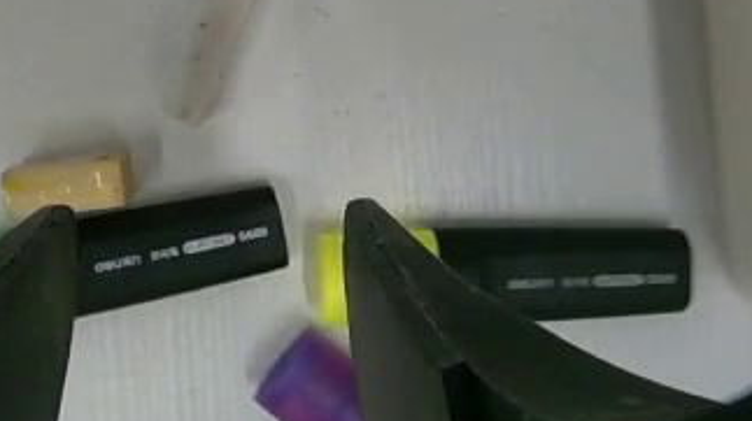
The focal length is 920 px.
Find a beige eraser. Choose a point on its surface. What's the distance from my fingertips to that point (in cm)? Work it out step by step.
Where the fingertips would meet: pixel (209, 223), depth ≈ 14.9 cm
Beige eraser: pixel (80, 180), depth ≈ 24.4 cm
Forward = object depth − fingertip depth = 24.4 − 14.9 = 9.5 cm
Right of the fingertips ≈ -3.8 cm
Down from the fingertips ≈ 0.1 cm
Total distance = √(forward² + right² + down²) = √(9.5² + (-3.8)² + 0.1²) = 10.2 cm
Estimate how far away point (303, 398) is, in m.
0.251
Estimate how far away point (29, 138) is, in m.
0.263
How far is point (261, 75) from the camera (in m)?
0.262
